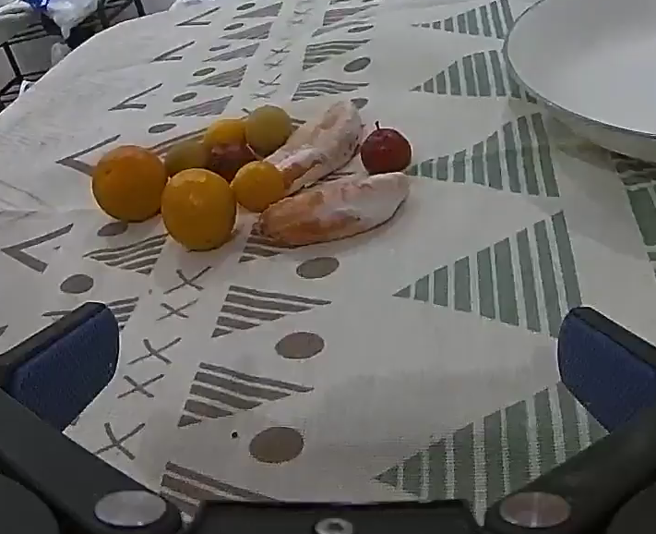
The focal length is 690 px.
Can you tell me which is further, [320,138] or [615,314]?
[320,138]

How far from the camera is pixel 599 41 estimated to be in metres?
0.370

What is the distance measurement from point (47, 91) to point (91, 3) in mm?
1476

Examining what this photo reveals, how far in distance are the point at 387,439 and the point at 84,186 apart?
275 mm

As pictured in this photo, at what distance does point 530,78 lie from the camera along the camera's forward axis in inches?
12.73

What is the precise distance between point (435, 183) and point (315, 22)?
0.878 feet

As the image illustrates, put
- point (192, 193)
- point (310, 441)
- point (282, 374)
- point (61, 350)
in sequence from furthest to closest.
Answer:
point (192, 193) → point (282, 374) → point (310, 441) → point (61, 350)

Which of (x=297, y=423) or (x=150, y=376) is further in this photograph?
(x=150, y=376)

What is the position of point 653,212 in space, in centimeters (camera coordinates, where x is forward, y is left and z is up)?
(27.3, -14.0, 2.0)

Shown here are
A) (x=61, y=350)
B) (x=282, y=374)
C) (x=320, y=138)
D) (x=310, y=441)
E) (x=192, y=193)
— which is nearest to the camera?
(x=61, y=350)

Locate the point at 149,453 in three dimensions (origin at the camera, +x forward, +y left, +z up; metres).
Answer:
(0.241, 0.064, -0.070)

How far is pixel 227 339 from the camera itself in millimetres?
280

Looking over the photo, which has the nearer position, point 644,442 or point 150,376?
point 644,442

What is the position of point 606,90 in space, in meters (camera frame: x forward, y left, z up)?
(0.342, -0.151, 0.091)

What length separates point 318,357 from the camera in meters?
0.261

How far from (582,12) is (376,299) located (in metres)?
0.231

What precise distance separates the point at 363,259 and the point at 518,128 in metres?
0.111

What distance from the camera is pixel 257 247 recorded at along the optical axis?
32.6cm

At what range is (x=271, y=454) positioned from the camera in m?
0.231

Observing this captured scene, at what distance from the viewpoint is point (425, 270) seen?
0.283 metres

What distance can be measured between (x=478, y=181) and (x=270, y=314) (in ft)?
0.382

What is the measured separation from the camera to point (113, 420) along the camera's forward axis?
0.842 ft

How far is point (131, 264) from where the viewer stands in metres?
0.339
